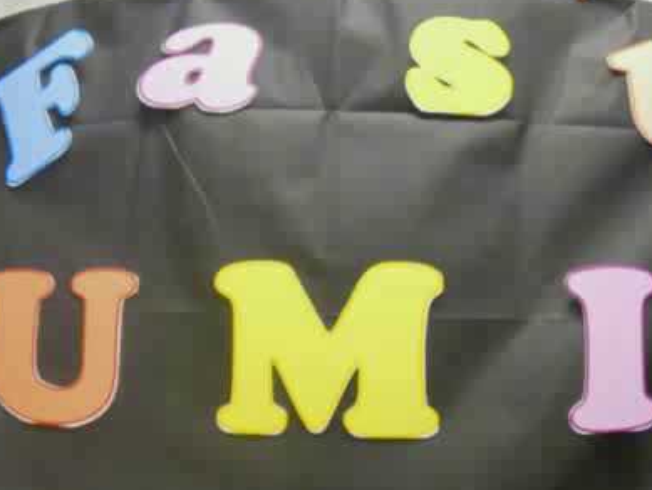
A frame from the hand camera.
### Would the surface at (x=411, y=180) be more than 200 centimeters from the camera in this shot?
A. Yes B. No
B

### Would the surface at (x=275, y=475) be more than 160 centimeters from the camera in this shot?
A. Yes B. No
B

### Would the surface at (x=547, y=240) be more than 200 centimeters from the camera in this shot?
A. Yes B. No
B

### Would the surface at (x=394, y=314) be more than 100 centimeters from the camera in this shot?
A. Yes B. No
B

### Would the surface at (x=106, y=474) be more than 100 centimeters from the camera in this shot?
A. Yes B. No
B

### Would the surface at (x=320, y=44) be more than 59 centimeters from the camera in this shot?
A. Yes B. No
A

